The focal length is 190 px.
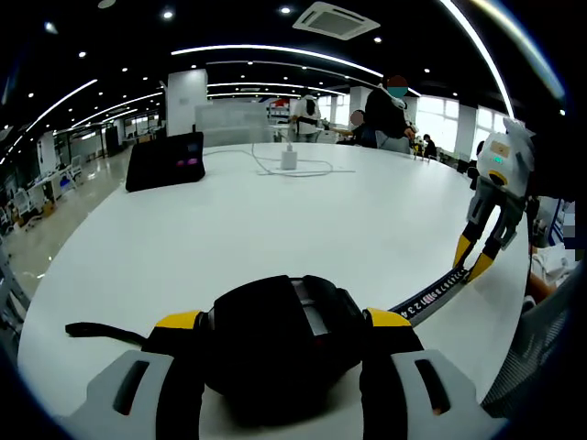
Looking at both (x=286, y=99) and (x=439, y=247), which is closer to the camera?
(x=439, y=247)

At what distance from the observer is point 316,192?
0.417m

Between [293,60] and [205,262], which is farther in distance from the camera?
[293,60]

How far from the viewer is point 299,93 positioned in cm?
524.9

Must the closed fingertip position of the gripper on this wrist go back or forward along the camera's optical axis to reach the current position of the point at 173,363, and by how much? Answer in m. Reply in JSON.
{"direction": "back", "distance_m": 0.066}

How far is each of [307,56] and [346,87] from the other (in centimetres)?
227.1

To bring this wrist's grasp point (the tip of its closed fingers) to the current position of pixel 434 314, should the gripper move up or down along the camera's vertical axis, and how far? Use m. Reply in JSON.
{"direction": "down", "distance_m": 0.039}

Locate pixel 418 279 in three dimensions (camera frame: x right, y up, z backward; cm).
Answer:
(16.0, -6.9, -19.6)

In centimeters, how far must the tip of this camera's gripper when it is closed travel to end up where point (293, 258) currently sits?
11.4

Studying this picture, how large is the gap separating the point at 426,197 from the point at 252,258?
20.11 inches

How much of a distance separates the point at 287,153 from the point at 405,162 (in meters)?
0.829

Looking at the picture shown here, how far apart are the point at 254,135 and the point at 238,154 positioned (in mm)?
430

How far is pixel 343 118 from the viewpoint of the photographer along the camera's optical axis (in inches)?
216.63

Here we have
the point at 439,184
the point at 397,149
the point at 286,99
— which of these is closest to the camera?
the point at 439,184

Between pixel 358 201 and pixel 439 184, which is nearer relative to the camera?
pixel 358 201

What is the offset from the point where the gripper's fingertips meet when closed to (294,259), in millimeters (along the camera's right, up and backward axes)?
(2, 16, -110)

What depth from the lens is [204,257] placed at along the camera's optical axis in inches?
8.57

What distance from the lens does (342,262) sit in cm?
22.4

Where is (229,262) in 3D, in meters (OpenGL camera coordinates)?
(-0.069, -0.045, -0.215)

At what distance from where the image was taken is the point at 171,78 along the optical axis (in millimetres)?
3297

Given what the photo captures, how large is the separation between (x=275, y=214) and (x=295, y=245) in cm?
8.8

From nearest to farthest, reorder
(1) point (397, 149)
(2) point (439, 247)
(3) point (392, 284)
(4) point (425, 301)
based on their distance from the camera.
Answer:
(4) point (425, 301) → (3) point (392, 284) → (2) point (439, 247) → (1) point (397, 149)

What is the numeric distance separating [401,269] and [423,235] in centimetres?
12.1

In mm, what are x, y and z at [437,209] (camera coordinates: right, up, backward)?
(375, 36, -391)

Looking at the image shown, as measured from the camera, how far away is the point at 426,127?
167.67 inches

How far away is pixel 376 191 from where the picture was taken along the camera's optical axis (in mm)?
456

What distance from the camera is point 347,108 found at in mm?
5365
